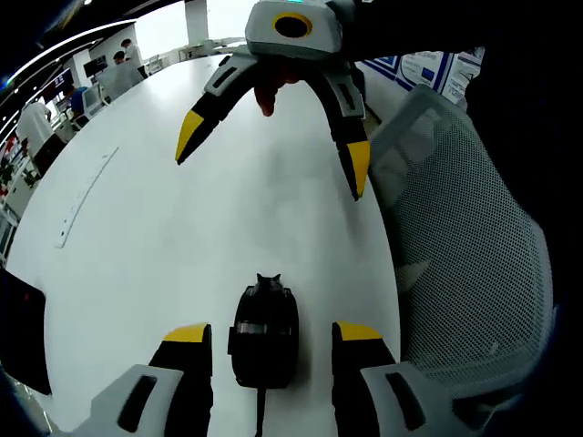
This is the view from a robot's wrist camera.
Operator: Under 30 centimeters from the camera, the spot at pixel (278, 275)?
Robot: Yes.
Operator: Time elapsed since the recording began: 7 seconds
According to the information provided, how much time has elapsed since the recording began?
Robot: 7 seconds
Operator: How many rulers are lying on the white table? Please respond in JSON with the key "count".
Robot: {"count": 1}
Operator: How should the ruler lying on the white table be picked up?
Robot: Lift it gently by one edge, as it is thin and lies flat on the surface.
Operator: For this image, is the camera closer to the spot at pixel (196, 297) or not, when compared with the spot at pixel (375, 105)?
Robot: Yes.
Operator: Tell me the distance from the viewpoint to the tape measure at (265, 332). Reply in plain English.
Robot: In this image, the depth of the tape measure at (265, 332) is roughly 10.9 centimeters.
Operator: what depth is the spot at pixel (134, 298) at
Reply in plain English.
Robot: Judging by eye, the spot at pixel (134, 298) is 18.0 centimeters from the camera.
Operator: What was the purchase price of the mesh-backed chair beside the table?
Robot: The photo cannot show that.
